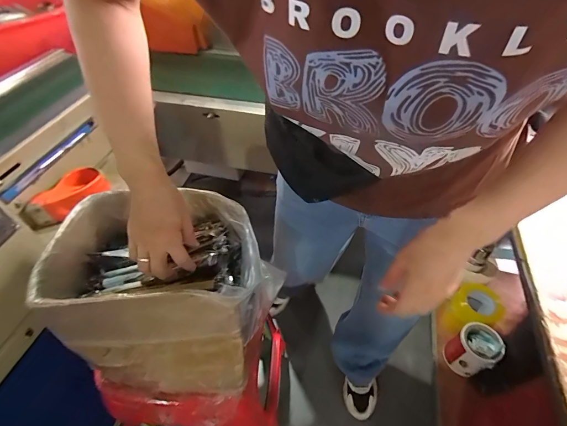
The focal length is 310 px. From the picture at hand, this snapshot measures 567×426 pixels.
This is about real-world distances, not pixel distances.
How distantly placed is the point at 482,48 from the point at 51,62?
1098mm

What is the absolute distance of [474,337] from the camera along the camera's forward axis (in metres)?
0.858

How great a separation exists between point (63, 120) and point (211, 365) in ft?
2.061

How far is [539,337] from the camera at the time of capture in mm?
502

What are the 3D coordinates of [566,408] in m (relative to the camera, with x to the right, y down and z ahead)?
(0.381, 0.263, 0.416)

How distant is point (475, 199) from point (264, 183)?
132.2 cm

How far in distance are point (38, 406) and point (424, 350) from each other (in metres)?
1.190

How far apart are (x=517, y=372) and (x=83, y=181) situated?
46.04 inches

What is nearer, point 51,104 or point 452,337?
point 51,104

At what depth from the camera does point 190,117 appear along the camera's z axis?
1.028 meters

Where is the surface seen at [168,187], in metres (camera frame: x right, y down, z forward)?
(-0.147, -0.033, 0.397)

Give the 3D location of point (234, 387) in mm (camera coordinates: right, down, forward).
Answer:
(-85, 301, 534)

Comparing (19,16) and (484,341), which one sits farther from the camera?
(19,16)

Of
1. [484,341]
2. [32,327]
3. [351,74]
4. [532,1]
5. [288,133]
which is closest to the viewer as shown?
[532,1]

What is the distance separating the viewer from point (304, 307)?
117.8 cm

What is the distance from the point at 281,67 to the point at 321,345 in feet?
3.582

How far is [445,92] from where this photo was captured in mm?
185

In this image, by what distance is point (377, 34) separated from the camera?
17.9 cm

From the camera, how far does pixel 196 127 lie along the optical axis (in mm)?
1047

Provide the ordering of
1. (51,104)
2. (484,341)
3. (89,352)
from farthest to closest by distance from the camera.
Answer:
(484,341), (51,104), (89,352)

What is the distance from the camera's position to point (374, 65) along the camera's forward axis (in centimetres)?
19.1

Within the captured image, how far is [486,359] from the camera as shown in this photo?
2.699ft

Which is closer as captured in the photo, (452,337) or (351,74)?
(351,74)
